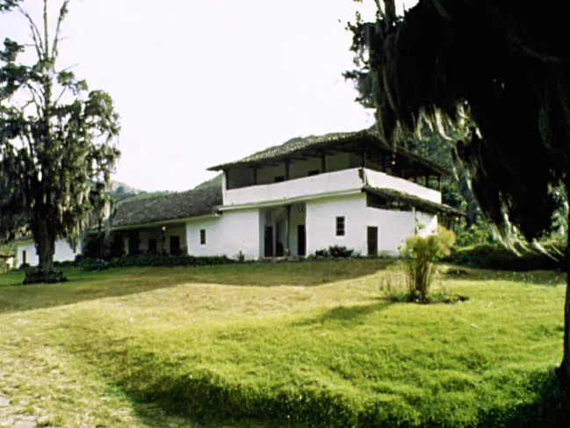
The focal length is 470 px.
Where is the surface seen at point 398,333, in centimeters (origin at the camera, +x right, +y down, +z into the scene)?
(173, 183, 722)

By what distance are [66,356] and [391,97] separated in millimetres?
6546

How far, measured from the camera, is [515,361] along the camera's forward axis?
19.8 feet

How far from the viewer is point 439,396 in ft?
16.7

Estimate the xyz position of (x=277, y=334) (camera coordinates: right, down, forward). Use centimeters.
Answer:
(-13, 195, 757)

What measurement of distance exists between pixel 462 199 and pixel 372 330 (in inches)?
1296

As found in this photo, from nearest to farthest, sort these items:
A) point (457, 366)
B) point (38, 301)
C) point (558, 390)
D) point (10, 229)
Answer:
point (558, 390) → point (457, 366) → point (38, 301) → point (10, 229)

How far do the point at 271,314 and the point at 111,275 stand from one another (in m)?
15.8

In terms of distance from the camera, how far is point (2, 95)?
63.2 feet

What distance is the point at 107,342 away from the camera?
8.16m

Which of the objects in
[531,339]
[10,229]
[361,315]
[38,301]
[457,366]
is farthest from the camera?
[10,229]

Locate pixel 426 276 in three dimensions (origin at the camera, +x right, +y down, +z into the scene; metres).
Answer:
(3.19, 1.41, 10.70)

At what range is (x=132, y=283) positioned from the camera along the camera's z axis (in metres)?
18.3

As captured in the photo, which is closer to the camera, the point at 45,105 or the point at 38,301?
the point at 38,301

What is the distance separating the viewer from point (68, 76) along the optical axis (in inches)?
805

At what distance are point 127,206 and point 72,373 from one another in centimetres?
3538

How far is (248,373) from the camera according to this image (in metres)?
6.07

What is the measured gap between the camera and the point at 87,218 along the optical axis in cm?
2102

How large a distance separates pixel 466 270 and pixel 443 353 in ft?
38.6

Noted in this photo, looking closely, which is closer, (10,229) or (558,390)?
(558,390)

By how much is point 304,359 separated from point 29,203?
16677 millimetres

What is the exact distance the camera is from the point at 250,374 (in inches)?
236

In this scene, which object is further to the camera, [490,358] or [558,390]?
[490,358]
